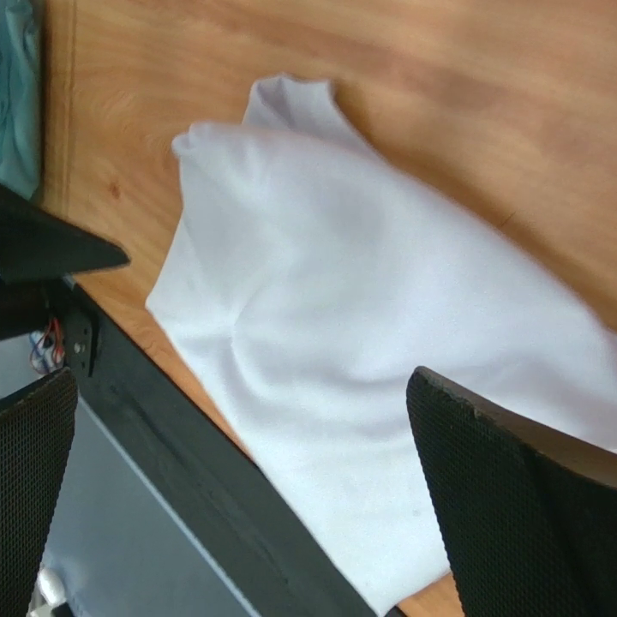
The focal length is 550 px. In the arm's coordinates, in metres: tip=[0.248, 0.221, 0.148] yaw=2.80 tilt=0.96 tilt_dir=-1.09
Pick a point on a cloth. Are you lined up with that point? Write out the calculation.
Cloth: pixel (340, 281)
Where the gripper would land, going straight down: (447, 293)
Offset right in the picture ≈ -0.050 m
Offset up in the picture ≈ -0.003 m
Picture right, in the arm's axes = (cos(yaw), sin(yaw)) = (cos(2.80), sin(2.80)) = (-0.942, 0.335)
Picture up, in the arm's axes = (-sin(yaw), cos(yaw)) = (-0.335, -0.942)
Move = offset right · picture right + offset up · picture up = -0.050 · (-0.942, 0.335) + (-0.003) · (-0.335, -0.942) = (0.048, -0.014) m
Target = tip + move = (0.248, 0.221) + (0.048, -0.014) = (0.296, 0.207) m
Length of the move = √(0.048² + (-0.014)²) = 0.050 m
Lined up (within 0.02 m)? 0.050 ≥ 0.02, so no
